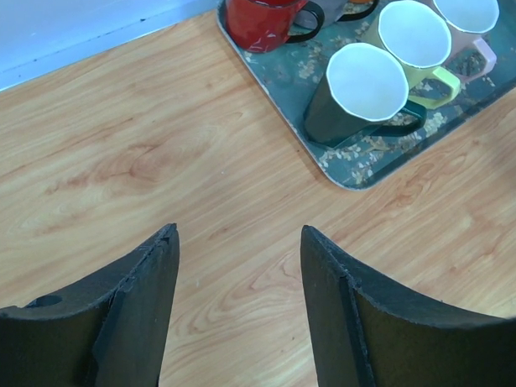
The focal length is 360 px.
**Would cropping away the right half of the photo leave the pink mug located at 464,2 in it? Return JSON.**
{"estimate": "no"}

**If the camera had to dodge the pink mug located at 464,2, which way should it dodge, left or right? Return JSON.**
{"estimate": "left"}

